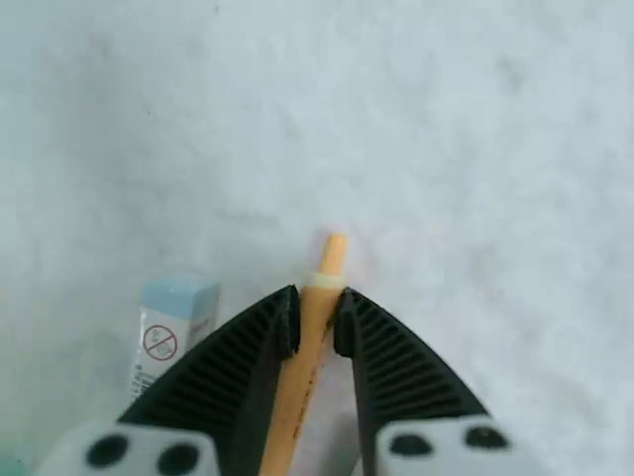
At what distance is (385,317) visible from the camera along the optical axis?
0.113 m

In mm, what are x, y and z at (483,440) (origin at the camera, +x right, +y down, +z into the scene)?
(28, 35, 78)

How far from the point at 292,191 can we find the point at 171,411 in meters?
0.068

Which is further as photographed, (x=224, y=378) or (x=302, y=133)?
(x=302, y=133)

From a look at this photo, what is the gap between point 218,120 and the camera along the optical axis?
0.434 feet

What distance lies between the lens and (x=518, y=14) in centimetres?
11.5

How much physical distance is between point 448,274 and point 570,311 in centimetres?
3.4

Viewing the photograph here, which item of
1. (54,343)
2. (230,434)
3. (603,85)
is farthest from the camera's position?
(54,343)

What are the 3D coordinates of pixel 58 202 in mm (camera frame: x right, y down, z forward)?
(-86, -11, 145)

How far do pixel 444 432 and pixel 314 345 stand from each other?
0.054m

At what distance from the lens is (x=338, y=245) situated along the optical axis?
0.423ft

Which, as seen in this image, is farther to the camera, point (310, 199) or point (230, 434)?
point (310, 199)

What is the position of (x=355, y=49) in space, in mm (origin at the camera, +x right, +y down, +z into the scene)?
(8, -52, 123)

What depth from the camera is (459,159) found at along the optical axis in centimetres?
12.2

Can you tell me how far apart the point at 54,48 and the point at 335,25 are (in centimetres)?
8.8

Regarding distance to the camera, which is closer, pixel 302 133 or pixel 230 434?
pixel 230 434

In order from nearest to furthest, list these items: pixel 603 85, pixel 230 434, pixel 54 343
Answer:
pixel 230 434 < pixel 603 85 < pixel 54 343

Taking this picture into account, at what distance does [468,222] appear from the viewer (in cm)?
12.4

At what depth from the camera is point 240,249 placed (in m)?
0.137

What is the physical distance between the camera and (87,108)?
139 millimetres

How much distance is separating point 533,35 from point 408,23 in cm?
3.2

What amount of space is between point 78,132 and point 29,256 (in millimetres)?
46

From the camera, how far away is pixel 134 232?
14.2cm
